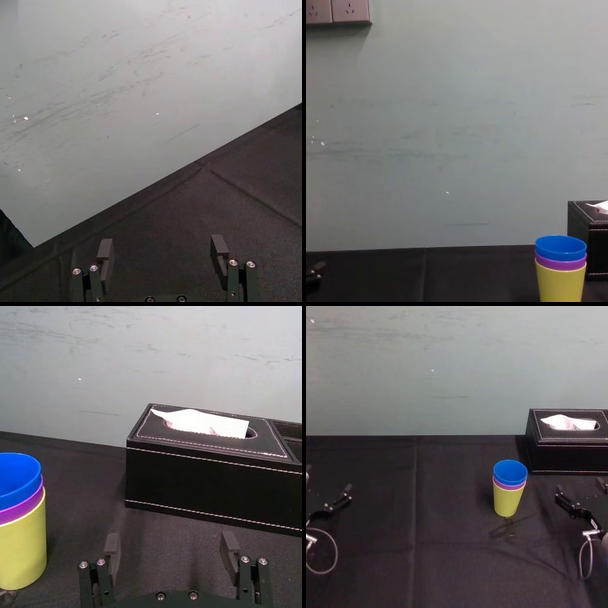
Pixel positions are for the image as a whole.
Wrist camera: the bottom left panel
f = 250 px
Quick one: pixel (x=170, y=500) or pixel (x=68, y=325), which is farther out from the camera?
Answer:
pixel (x=68, y=325)
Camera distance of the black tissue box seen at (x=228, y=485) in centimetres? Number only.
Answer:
26.9
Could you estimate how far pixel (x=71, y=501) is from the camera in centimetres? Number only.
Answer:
31.2
